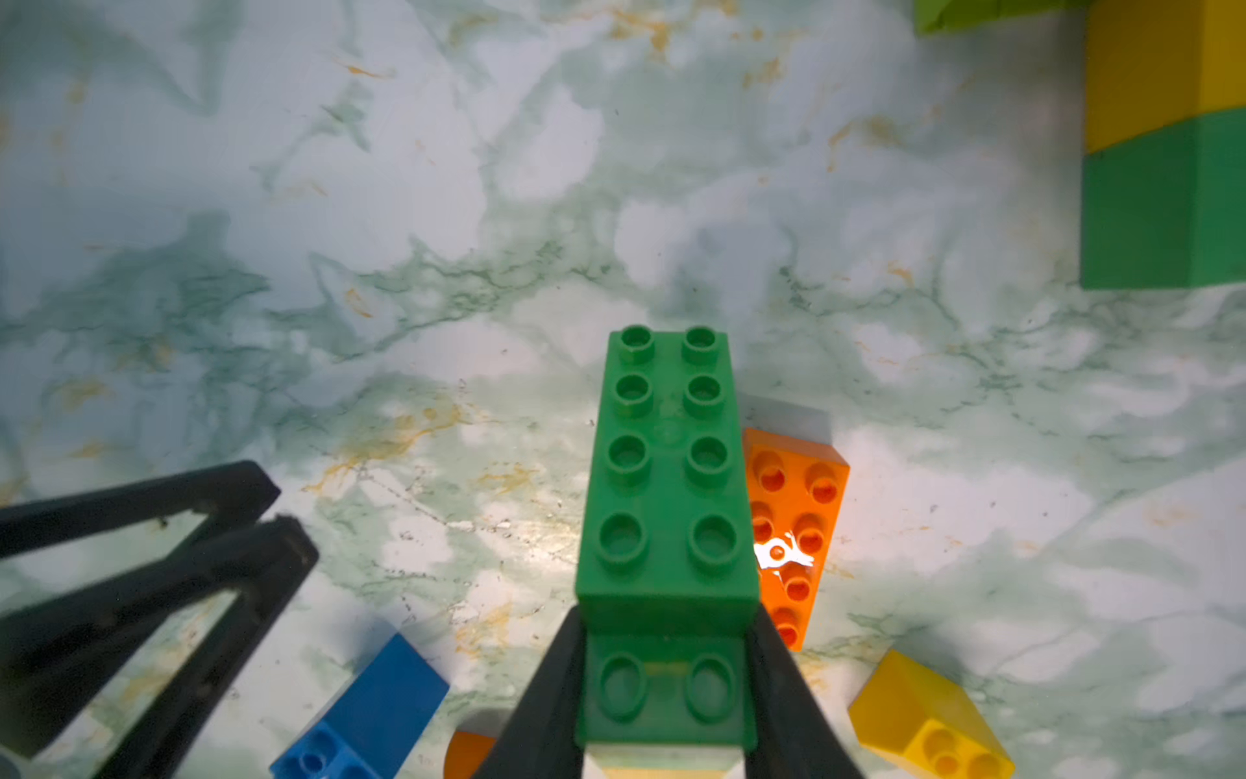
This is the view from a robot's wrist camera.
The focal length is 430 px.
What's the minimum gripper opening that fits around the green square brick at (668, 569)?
~31 mm
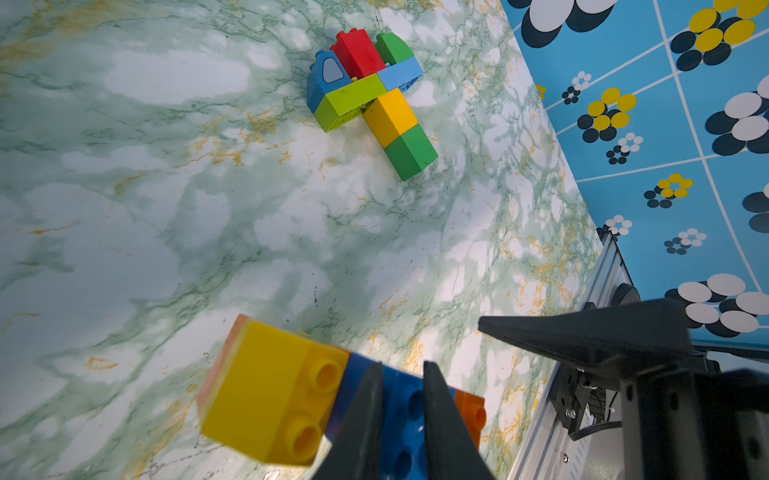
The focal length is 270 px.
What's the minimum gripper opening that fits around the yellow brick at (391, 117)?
~43 mm
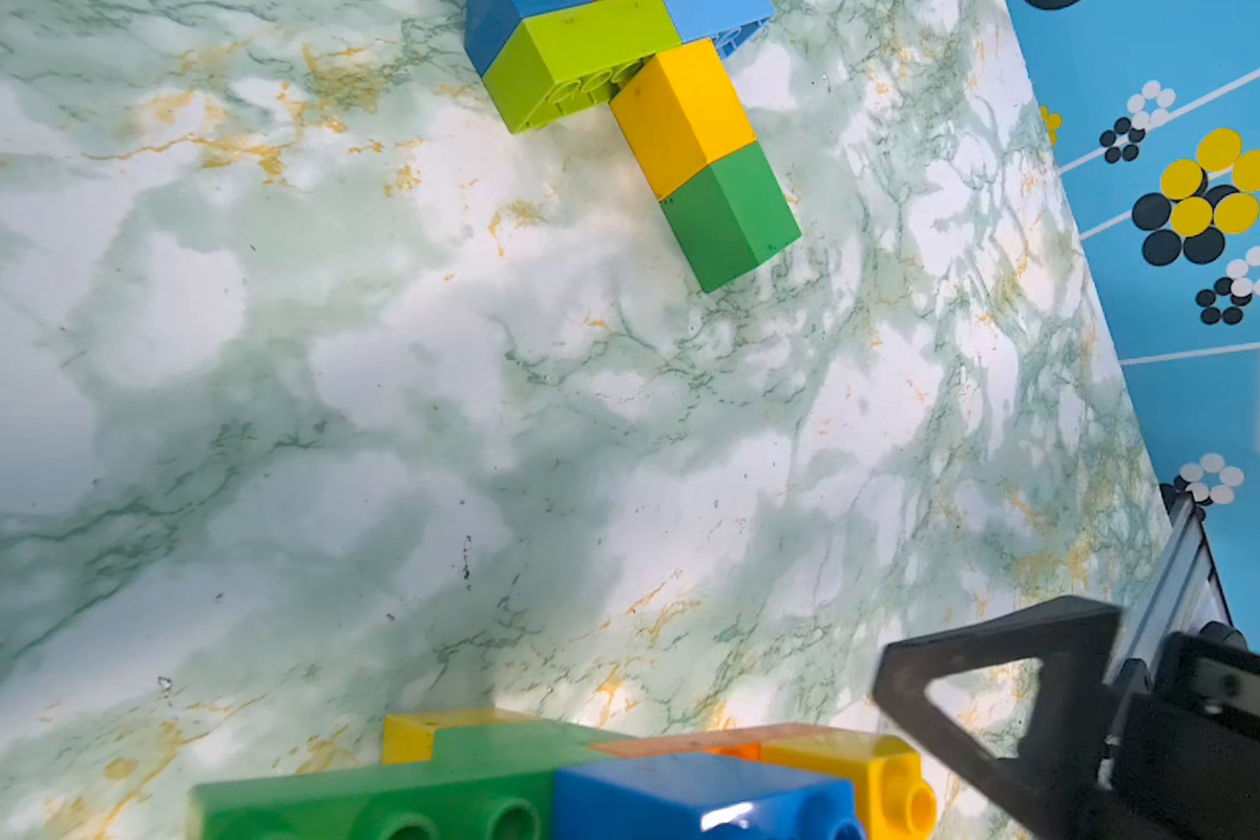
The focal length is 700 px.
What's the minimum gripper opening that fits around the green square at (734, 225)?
~43 mm
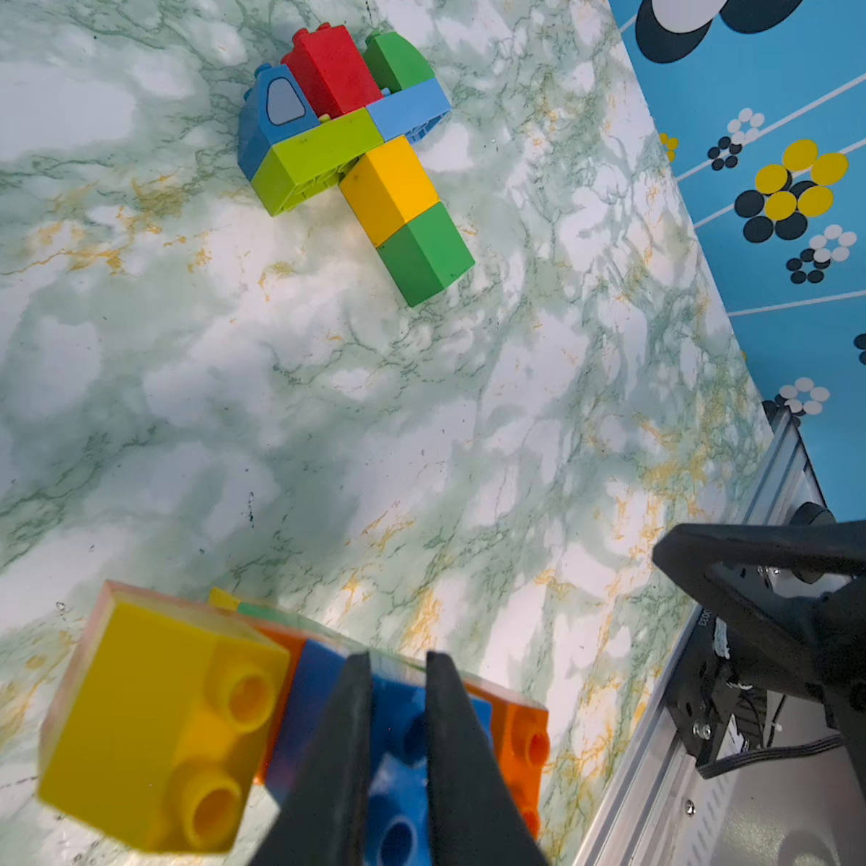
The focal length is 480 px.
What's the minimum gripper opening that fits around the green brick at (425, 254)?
~43 mm
